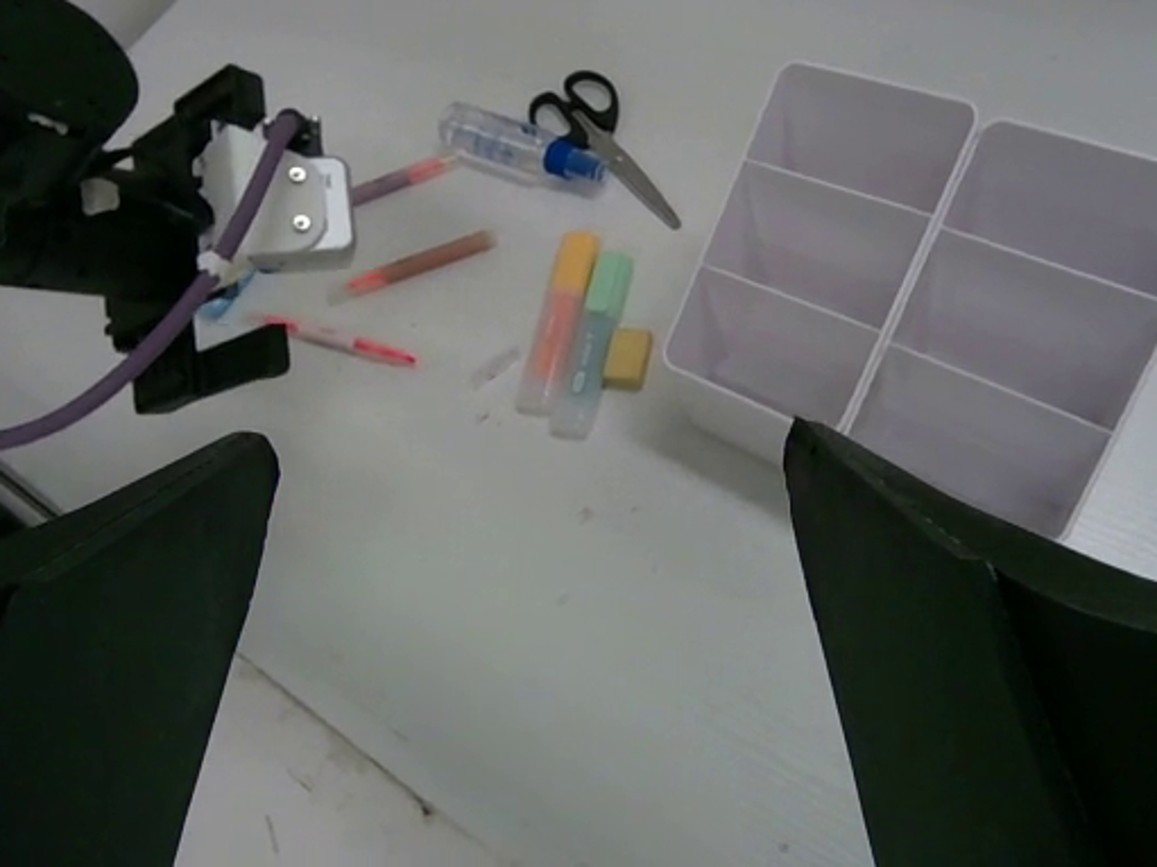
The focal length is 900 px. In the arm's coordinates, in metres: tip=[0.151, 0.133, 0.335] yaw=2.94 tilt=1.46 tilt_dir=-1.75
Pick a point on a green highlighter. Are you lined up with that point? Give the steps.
Green highlighter: pixel (578, 404)
Going straight down, the gripper lands at: (730, 743)
Gap right in the picture ≈ -0.064 m
Gap up in the picture ≈ 0.179 m
Picture right, in the arm's axes = (cos(yaw), sin(yaw)) = (cos(2.94), sin(2.94)) = (-0.980, 0.200)
Picture up, in the arm's axes = (-sin(yaw), cos(yaw)) = (-0.200, -0.980)
Move = gap right × picture right + gap up × picture up = -0.064 × (-0.980, 0.200) + 0.179 × (-0.200, -0.980) = (0.027, -0.188) m
New position = tip + move = (0.151, 0.133) + (0.027, -0.188) = (0.178, -0.055) m
Length of the move = √(0.027² + (-0.188)²) = 0.190 m
Lined up (within 0.02 m)? 0.190 ≥ 0.02, so no
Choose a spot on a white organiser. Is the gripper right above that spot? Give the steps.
White organiser: pixel (933, 288)
Going straight down, the gripper lands at: (730, 743)
Gap right in the picture ≈ 0.123 m
Gap up in the picture ≈ 0.177 m
Picture right, in the arm's axes = (cos(yaw), sin(yaw)) = (cos(2.94), sin(2.94)) = (-0.980, 0.200)
Picture up, in the arm's axes = (-sin(yaw), cos(yaw)) = (-0.200, -0.980)
Move = gap right × picture right + gap up × picture up = 0.123 × (-0.980, 0.200) + 0.177 × (-0.200, -0.980) = (-0.156, -0.149) m
New position = tip + move = (0.151, 0.133) + (-0.156, -0.149) = (-0.005, -0.016) m
Length of the move = √((-0.156)² + (-0.149)²) = 0.216 m
Lined up (within 0.02 m)? 0.216 ≥ 0.02, so no
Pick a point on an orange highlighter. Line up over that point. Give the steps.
Orange highlighter: pixel (546, 367)
Going straight down, the gripper lands at: (730, 743)
Gap right in the picture ≈ -0.081 m
Gap up in the picture ≈ 0.204 m
Picture right, in the arm's axes = (cos(yaw), sin(yaw)) = (cos(2.94), sin(2.94)) = (-0.980, 0.200)
Picture up, in the arm's axes = (-sin(yaw), cos(yaw)) = (-0.200, -0.980)
Move = gap right × picture right + gap up × picture up = -0.081 × (-0.980, 0.200) + 0.204 × (-0.200, -0.980) = (0.039, -0.216) m
New position = tip + move = (0.151, 0.133) + (0.039, -0.216) = (0.190, -0.083) m
Length of the move = √(0.039² + (-0.216)²) = 0.219 m
Already lined up (within 0.02 m)? 0.219 ≥ 0.02, so no
